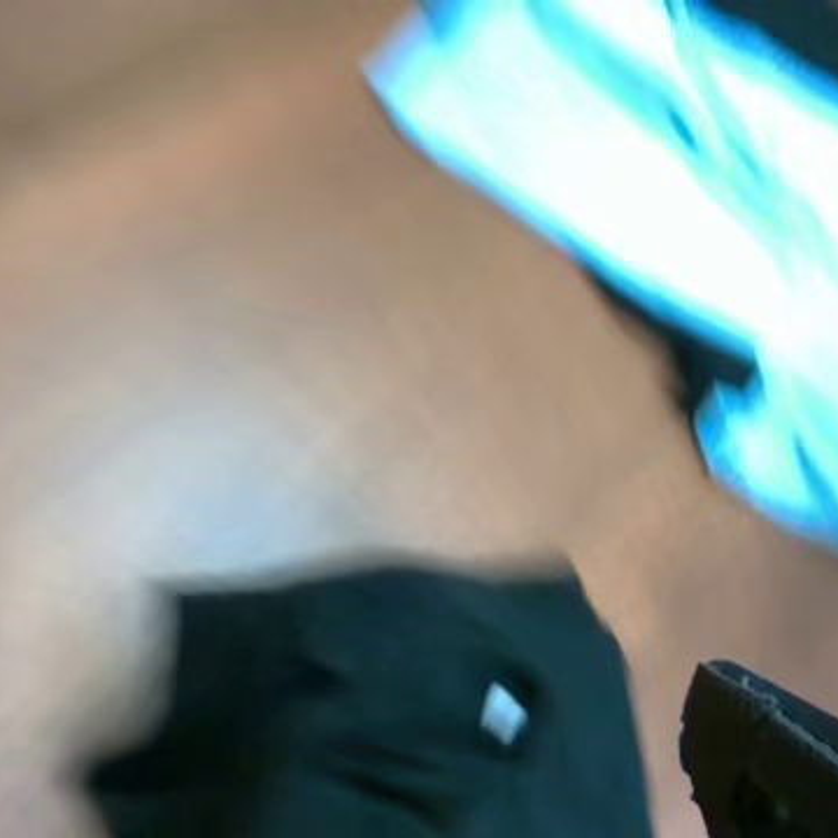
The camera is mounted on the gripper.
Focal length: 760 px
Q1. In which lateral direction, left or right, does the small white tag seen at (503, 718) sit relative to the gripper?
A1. right

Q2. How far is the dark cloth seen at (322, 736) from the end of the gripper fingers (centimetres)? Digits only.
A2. 28.4

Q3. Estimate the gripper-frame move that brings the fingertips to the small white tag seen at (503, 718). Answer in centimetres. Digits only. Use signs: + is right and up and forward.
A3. (8.5, -21.7, 19.3)

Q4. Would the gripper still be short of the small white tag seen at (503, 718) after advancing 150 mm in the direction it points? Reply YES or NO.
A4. YES.

